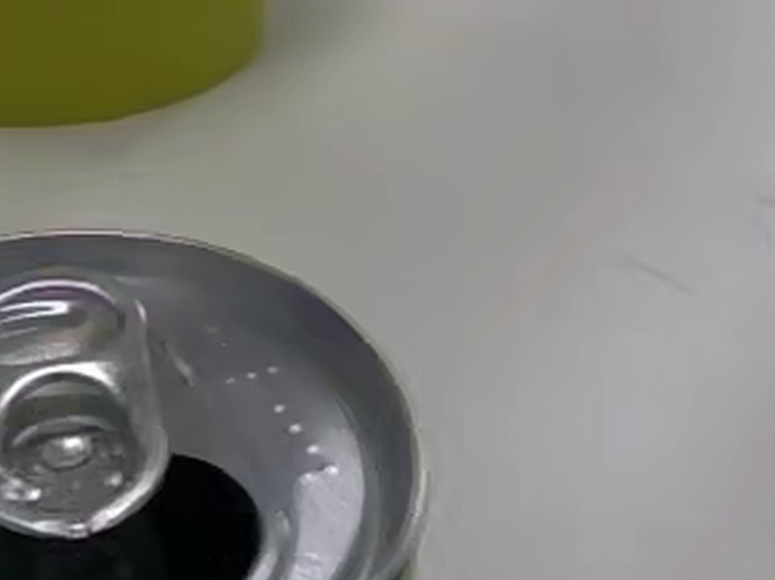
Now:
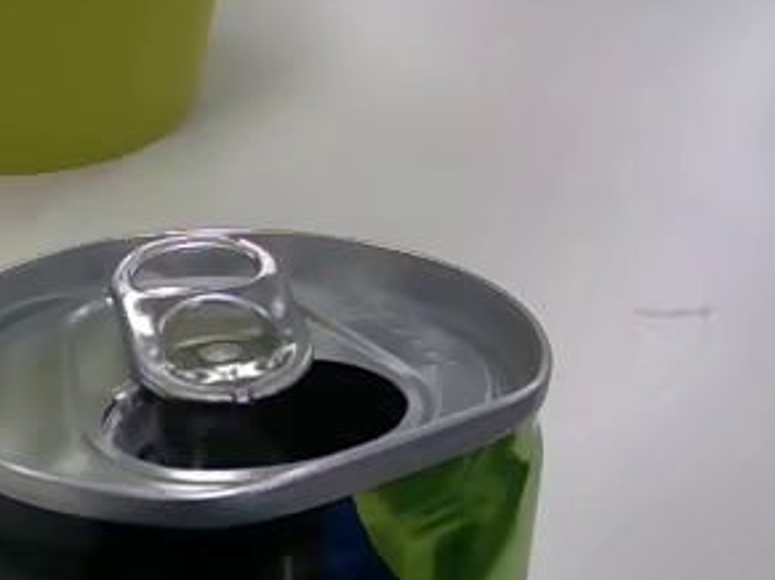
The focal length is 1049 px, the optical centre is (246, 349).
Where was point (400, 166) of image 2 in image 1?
[482, 82]
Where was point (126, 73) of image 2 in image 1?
[185, 6]
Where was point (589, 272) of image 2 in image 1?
[701, 168]
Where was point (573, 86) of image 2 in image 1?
out of view
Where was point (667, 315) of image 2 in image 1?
out of view
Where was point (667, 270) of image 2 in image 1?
out of view
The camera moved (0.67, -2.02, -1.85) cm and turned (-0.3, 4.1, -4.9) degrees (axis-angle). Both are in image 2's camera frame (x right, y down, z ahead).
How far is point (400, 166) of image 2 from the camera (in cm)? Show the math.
Same point in image 1: (482, 82)
Lens distortion: small
Without the rotation = (482, 82) rotated by (0.3, -4.1, 4.9) degrees = (426, 98)
Parallax in y = 98 - 166 = -68 px
Pixels from centre = 98 - 349 = -251 px
Depth = (focal length × move down - pixels from centre × move ahead) / parallax = (1049 × (-2.02) - (-251) × (-1.85)) / (-68) = (-2118.98 - 464.35) / (-68) = -2583.33 / (-68) = 38.0 cm
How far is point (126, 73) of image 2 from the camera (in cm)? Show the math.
Same point in image 1: (185, 6)
Lens distortion: small
Without the rotation = (185, 6) rotated by (0.3, -4.1, 4.9) degrees = (139, -9)
Parallax in y = -9 - 73 = -82 px
Pixels from centre = -9 - 349 = -358 px
Depth = (focal length × move down - pixels from centre × move ahead) / parallax = (1049 × (-2.02) - (-358) × (-1.85)) / (-82) = (-2118.98 - 662.3) / (-82) = -2781.28 / (-82) = 33.9 cm
